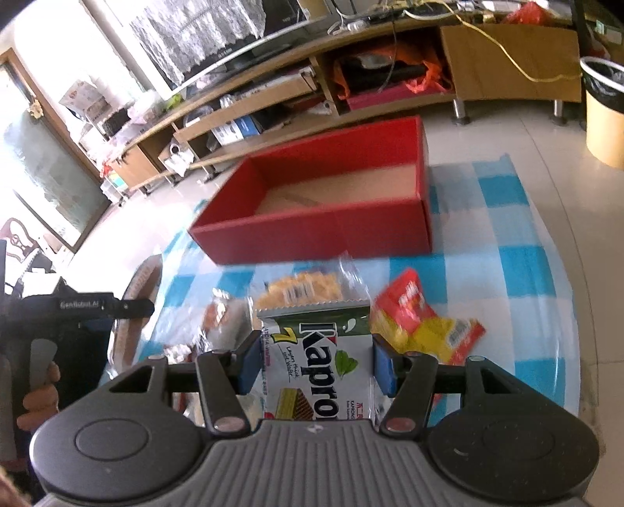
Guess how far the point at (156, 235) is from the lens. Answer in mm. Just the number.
1243
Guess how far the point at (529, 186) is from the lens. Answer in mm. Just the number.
555
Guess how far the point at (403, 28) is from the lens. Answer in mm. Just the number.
562
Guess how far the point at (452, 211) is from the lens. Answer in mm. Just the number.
285
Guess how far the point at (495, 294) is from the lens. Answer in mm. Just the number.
215
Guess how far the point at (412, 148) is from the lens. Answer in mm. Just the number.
354
